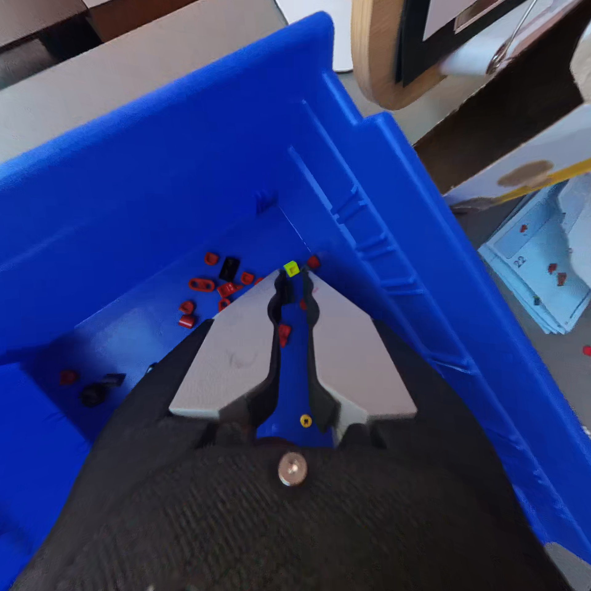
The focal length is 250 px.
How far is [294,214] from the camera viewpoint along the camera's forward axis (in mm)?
165

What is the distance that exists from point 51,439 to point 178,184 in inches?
6.02

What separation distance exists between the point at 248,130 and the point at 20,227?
0.080 m

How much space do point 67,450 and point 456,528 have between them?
0.187m

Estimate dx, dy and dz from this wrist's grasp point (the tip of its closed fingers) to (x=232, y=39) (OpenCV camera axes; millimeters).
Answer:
(-43, -161, 18)

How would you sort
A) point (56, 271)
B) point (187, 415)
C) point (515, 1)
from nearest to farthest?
point (187, 415)
point (56, 271)
point (515, 1)

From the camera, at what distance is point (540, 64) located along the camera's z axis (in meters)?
0.093

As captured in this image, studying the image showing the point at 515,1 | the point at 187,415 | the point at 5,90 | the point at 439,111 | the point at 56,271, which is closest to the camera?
the point at 187,415

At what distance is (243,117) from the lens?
0.292 ft

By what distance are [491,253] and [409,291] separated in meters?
0.149

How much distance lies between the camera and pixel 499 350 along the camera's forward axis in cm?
9.8

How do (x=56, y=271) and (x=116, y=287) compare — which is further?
(x=116, y=287)

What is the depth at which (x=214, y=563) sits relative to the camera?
39mm

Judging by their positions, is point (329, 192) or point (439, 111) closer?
point (329, 192)

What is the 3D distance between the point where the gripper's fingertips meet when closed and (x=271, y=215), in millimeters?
50

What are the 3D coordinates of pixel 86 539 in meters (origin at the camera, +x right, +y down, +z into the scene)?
(-0.035, 0.041, 0.041)

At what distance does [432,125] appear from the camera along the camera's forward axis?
20.0 cm

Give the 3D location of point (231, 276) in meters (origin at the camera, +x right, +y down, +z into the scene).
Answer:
(-0.042, -0.012, 0.165)

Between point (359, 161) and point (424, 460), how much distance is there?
0.099 metres

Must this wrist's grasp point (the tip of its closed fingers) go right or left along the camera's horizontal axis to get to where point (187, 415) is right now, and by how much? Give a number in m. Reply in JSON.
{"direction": "left", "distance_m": 0.027}

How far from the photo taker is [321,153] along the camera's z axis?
0.365 ft

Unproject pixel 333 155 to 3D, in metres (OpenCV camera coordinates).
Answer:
(0.016, -0.060, 0.105)

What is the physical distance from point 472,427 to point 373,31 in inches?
5.30

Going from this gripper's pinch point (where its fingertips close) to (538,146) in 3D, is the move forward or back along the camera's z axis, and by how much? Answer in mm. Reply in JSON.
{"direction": "back", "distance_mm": 83}

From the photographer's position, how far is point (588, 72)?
0.081 m

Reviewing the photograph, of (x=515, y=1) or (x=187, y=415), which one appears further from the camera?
(x=515, y=1)

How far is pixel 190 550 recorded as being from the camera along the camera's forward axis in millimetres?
40
